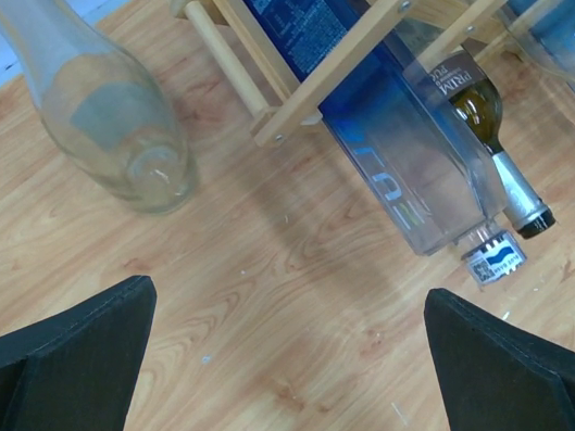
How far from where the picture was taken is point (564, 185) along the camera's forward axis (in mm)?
456

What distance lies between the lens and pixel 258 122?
291mm

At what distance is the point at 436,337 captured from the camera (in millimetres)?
133

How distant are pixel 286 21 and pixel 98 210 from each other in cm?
25.4

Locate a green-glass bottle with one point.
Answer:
(482,109)

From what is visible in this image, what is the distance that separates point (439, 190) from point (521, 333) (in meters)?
0.184

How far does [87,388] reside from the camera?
10.3 cm

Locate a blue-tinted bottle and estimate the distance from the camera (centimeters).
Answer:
(397, 152), 28.6 centimeters

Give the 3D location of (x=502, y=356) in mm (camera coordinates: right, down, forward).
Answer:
(42, 28, 91)

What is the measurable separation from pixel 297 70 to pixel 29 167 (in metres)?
0.297

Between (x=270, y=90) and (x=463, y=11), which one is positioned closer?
(x=463, y=11)

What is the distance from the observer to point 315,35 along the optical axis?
1.006ft

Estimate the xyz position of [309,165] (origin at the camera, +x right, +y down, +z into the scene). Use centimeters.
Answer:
(2.1, -4.8, 46.1)

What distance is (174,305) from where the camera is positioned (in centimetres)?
42.5

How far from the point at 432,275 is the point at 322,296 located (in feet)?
0.341

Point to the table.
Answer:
[277,391]

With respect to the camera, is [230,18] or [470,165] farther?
[230,18]

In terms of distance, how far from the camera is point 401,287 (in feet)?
1.409

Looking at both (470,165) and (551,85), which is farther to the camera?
(551,85)

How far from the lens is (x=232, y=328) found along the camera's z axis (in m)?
0.420
